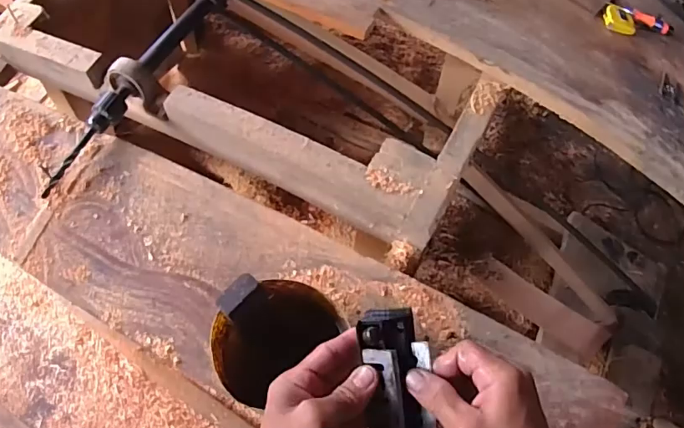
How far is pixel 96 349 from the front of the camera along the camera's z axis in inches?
55.04

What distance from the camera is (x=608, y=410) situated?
0.711m

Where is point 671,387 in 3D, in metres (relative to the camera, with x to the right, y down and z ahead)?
(1.156, 0.556, 1.442)

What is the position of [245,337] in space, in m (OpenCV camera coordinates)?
(-0.128, 0.162, 0.660)

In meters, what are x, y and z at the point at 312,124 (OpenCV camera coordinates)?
(-0.097, -0.298, 1.685)

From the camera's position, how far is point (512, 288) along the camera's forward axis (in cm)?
138.5

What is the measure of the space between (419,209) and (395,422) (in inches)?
18.17

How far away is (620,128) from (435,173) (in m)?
0.380

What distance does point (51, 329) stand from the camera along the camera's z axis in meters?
1.438

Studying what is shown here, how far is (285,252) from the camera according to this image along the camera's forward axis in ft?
2.586

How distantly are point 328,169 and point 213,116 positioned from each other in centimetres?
22.0

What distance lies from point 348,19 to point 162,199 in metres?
0.439

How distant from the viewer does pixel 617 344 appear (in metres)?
1.114

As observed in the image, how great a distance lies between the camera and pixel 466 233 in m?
1.551

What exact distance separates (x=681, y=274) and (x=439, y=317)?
146.1 cm

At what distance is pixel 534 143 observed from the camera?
1768 millimetres

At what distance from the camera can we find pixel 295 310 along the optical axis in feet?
2.141
